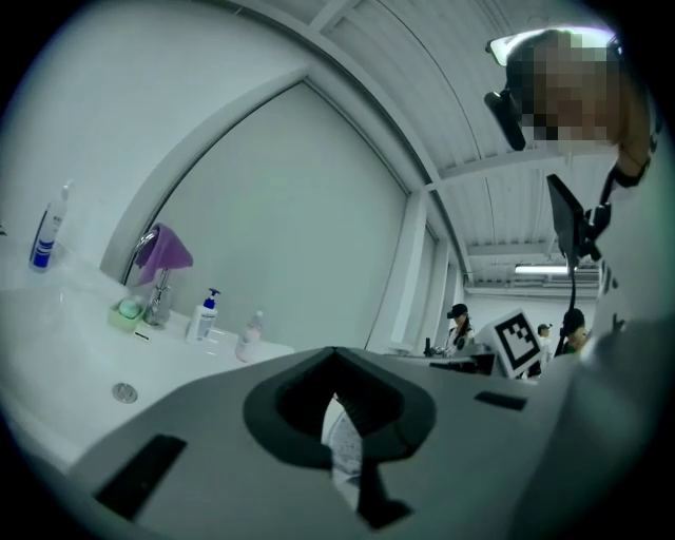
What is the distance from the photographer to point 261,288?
72.7cm

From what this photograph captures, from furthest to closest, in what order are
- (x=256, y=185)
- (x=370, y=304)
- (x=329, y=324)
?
(x=370, y=304) > (x=329, y=324) > (x=256, y=185)

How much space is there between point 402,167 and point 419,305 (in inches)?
62.06

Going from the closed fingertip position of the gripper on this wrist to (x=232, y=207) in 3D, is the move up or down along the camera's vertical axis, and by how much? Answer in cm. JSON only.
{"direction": "up", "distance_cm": 33.7}

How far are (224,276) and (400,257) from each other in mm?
1325

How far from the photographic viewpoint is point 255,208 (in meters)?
0.702

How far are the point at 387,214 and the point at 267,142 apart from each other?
1.095 m

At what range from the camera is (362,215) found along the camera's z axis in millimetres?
1154

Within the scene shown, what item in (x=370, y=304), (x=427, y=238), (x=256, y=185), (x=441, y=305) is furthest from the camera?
(x=427, y=238)

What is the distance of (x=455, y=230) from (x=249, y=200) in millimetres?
2508

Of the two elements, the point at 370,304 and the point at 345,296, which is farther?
the point at 370,304

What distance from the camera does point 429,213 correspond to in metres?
1.776

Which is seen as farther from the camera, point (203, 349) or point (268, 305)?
point (268, 305)

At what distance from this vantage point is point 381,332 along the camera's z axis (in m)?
1.179

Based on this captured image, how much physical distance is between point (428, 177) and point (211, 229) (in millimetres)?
2066

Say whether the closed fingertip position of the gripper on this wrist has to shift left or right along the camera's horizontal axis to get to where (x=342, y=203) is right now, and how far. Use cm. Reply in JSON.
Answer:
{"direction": "right", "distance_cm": 5.6}

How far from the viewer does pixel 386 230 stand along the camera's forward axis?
134.5 cm

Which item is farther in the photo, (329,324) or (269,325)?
(329,324)

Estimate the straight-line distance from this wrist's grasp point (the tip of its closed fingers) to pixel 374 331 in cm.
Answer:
124.5

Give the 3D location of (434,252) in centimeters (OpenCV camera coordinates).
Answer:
(148.0, -24.0, 210.0)

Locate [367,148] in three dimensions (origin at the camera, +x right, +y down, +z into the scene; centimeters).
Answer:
(31.2, -108.8, 121.6)

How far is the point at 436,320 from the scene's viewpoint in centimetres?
172.7

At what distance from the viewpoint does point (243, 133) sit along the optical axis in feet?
2.044

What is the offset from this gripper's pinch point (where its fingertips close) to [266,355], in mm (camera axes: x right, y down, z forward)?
(-252, 267, 410)

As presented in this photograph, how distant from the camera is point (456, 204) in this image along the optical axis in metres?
1.741

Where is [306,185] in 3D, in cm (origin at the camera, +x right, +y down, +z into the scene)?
(-15.5, -49.3, 86.6)

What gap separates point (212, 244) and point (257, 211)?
0.260 m
